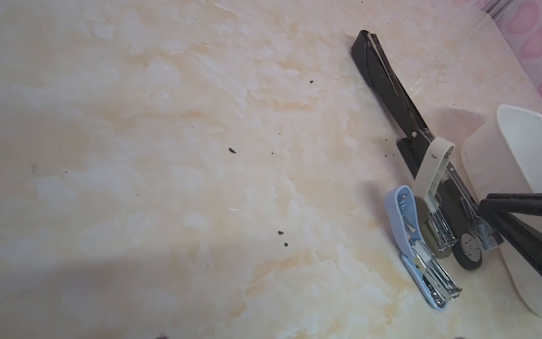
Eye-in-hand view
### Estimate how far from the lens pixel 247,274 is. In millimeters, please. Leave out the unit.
197

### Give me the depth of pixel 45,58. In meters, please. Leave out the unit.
0.225

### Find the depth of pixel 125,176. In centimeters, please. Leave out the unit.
20.4

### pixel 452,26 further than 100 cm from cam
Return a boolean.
false

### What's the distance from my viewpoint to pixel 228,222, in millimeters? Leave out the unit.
211

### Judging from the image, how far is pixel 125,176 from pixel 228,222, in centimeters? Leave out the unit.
7.2

